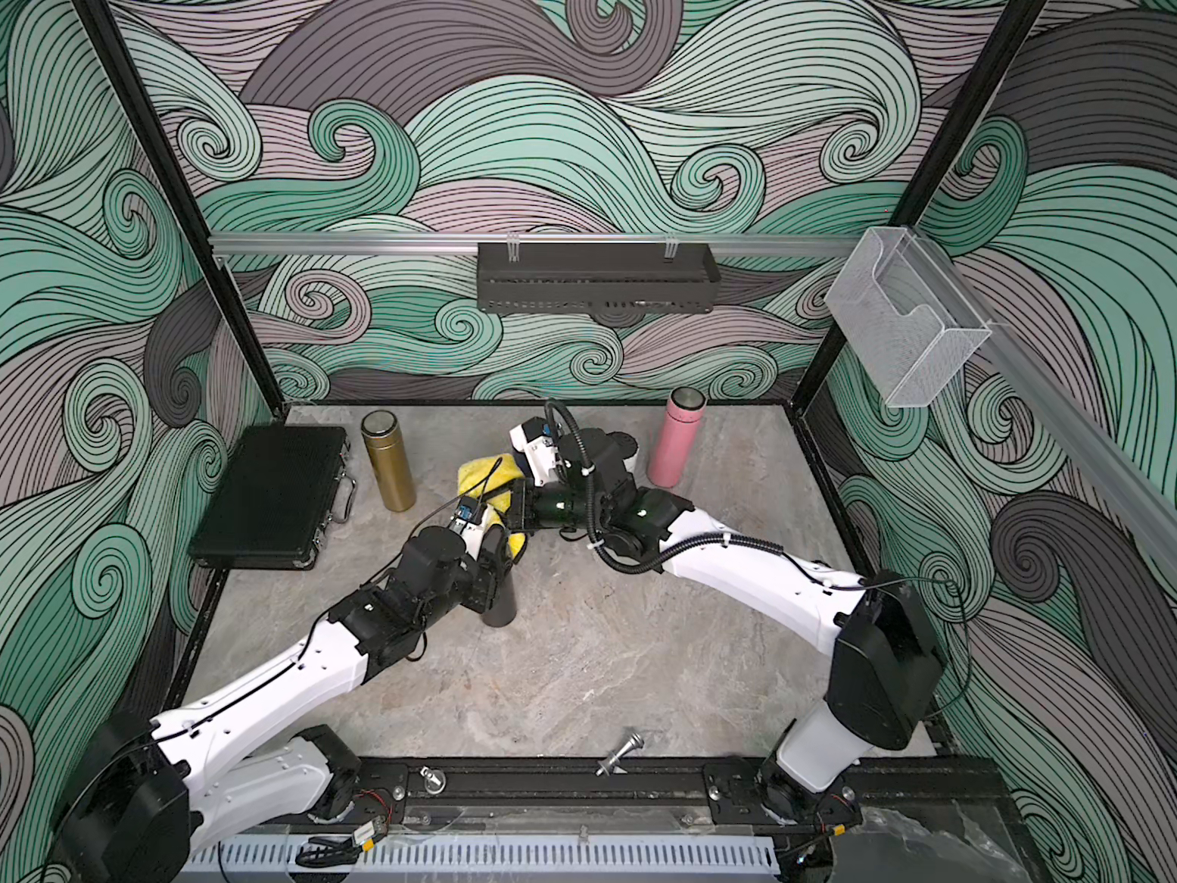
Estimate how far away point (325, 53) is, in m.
0.77
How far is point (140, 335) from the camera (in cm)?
83.7
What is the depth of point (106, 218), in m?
0.76
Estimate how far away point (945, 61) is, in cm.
77.5
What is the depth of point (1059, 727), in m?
0.69
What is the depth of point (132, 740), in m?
0.42
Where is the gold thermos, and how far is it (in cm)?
(381, 432), 89.8 cm
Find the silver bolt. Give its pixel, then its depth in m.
(635, 741), 0.772 m
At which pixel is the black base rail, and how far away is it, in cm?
(397, 794), 74.2 cm
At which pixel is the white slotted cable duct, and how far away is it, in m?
(266, 855), 0.711 m
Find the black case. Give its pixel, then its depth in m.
(275, 500), 1.002 m
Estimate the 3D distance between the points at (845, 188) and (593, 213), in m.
0.42
